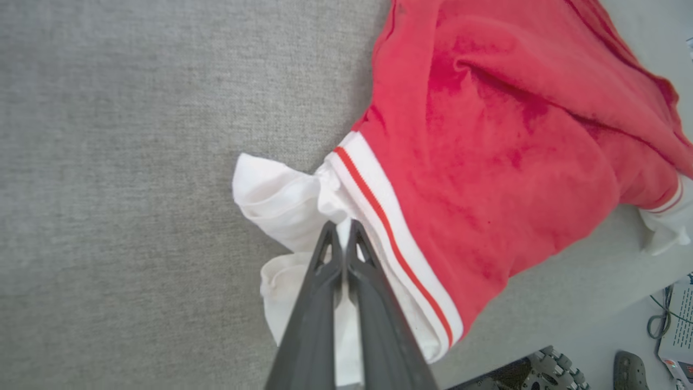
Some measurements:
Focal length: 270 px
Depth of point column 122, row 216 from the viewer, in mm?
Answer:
101 mm
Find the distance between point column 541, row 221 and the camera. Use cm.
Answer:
15.3 cm
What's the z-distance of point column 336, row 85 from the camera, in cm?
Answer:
13.2 cm
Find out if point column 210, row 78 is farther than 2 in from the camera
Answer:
yes
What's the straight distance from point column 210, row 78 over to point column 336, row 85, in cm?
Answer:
5.7 cm
